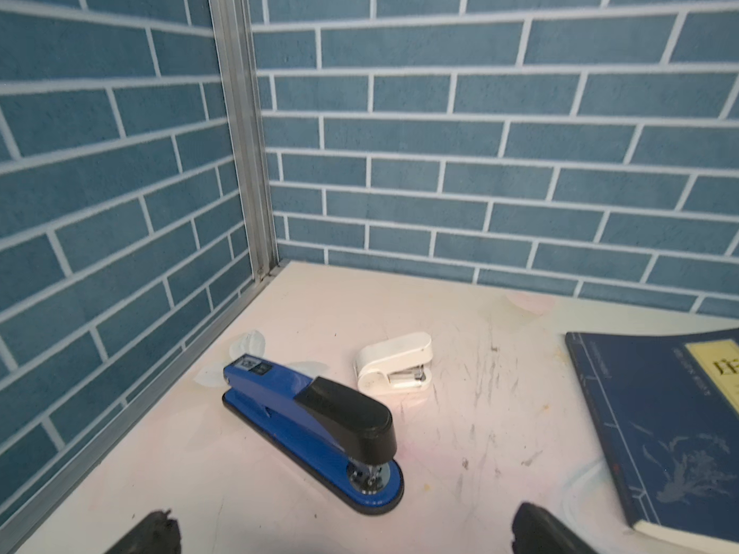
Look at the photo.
Which has the larger distance to the camera, the spot at column 8, row 447 or the spot at column 283, row 270?
the spot at column 283, row 270

How far apart are the spot at column 110, row 23 and the stapler at pixel column 316, row 428 in real space, point to point? I need it in cm. Round it. Say it as you would aloud.
thirty-four centimetres

please estimate depth for the stapler at pixel column 316, row 428
I need it in cm. Round it. Say it as you would aloud.
twenty-one centimetres

How much is the distance from the spot at column 95, row 95 to the spot at column 717, row 262? I need it in cm. Round it. Say it as you would aloud.
sixty-two centimetres

Does the spot at column 148, row 492 lie farther from the camera than the spot at column 717, row 97?
no

